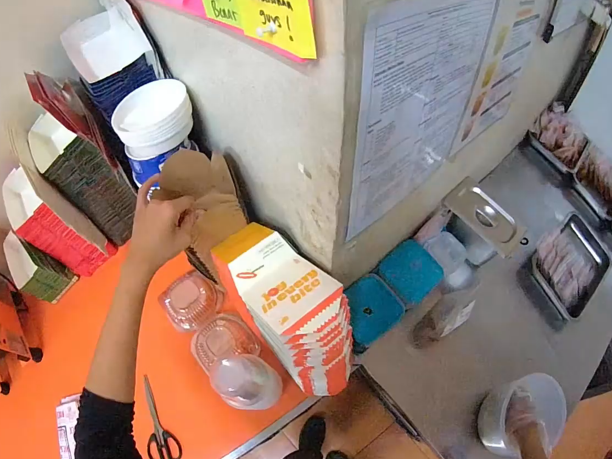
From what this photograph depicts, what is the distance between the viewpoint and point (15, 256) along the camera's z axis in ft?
2.061

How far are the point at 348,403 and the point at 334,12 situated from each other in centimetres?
140.6

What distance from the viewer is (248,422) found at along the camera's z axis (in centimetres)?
72.7

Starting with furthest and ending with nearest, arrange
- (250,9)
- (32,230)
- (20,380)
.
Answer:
(20,380), (32,230), (250,9)

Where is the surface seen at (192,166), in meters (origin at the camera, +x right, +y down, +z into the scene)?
(-0.198, -0.114, 0.569)

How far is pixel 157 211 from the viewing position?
0.397m

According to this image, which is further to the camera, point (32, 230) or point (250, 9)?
point (32, 230)

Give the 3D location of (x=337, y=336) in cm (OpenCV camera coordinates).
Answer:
(4.2, 13.9, 42.6)

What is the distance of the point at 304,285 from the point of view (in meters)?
0.453

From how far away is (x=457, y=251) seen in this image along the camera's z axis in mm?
671

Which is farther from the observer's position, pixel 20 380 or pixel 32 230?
pixel 20 380

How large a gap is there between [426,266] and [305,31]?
549 millimetres

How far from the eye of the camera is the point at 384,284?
2.031 feet

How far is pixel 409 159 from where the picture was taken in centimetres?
37.6

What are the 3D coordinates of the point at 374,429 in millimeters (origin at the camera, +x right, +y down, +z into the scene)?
(296, 797, 1175)

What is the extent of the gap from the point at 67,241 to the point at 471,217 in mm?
891

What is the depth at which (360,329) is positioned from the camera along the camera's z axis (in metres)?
0.622

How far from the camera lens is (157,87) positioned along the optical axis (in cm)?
47.2

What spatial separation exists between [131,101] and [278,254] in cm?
34.9

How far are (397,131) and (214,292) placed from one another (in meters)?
0.536

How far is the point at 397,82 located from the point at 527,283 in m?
0.697

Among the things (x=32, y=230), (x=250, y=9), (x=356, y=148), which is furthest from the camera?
(x=32, y=230)

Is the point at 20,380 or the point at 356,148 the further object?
the point at 20,380
